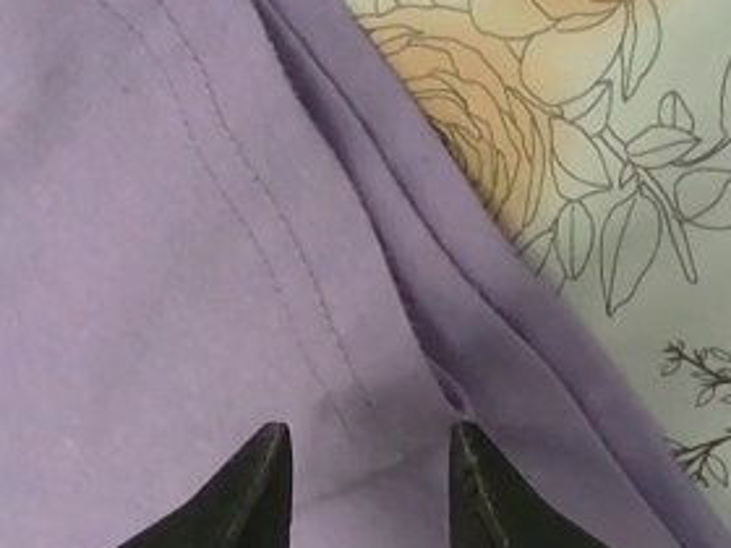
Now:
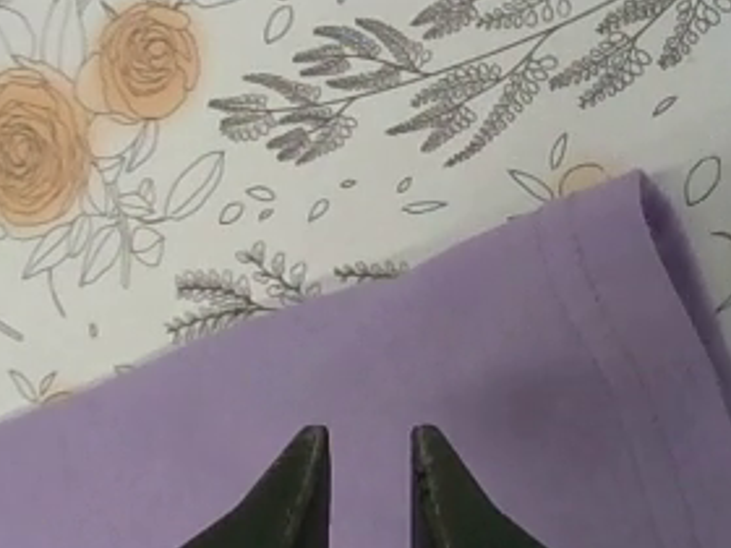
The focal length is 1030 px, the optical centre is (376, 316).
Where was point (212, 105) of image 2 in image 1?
out of view
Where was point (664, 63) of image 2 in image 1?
out of view
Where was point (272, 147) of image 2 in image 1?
out of view
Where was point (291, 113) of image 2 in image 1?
out of view
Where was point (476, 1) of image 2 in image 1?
out of view
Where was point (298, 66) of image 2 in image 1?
out of view
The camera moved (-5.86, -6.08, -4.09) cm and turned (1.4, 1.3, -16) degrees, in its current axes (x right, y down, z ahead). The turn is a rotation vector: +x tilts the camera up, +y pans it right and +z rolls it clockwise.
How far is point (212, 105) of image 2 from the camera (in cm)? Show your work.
Match in image 1: out of view, so can't triangulate
Depth by eye ≈ 22.6 cm
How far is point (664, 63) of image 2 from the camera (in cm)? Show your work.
Match in image 1: out of view, so can't triangulate
Depth by eye ≈ 18.9 cm
